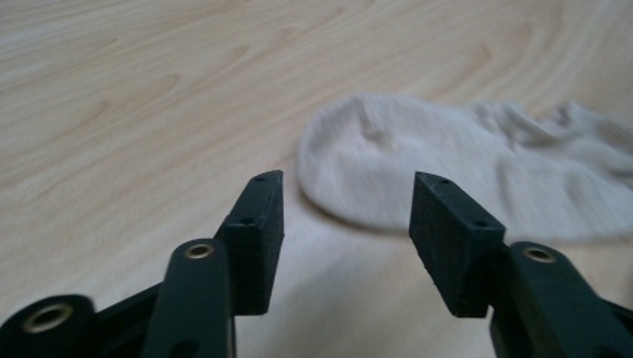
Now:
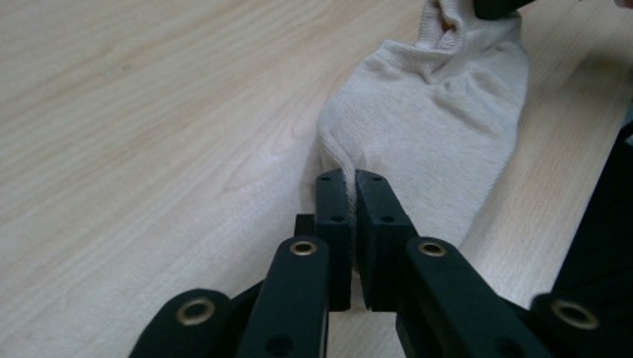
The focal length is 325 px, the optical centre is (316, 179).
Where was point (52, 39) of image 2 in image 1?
[272, 111]
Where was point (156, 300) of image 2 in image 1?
out of view
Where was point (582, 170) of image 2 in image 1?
out of view
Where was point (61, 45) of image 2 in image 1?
[282, 119]
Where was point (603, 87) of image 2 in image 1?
out of view
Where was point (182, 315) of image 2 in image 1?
on the gripper
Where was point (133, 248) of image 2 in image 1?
out of view
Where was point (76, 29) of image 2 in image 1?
[293, 100]
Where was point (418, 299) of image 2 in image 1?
on the gripper
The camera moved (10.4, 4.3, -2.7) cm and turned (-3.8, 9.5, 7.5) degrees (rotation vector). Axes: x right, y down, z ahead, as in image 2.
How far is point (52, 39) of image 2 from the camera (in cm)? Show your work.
Same point in image 1: (272, 111)
Lens distortion: small
With the camera's turn undone = (272, 111) rotated by (3.8, -9.5, -7.5) degrees = (204, 95)
Disparity in x = 204 - 52 = 152 px
Pixels from centre = 204 - 316 = -112 px
Depth = (focal length * move right - pixels from centre * move ahead) / disparity = (325 * 10.4 - (-112) * (-2.7)) / 152 = (3380 - 302.4) / 152 = 3077.6 / 152 = 20.2 cm
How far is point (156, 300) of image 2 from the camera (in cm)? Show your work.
Same point in image 1: out of view, so can't triangulate
Depth by eye ~ 12.6 cm
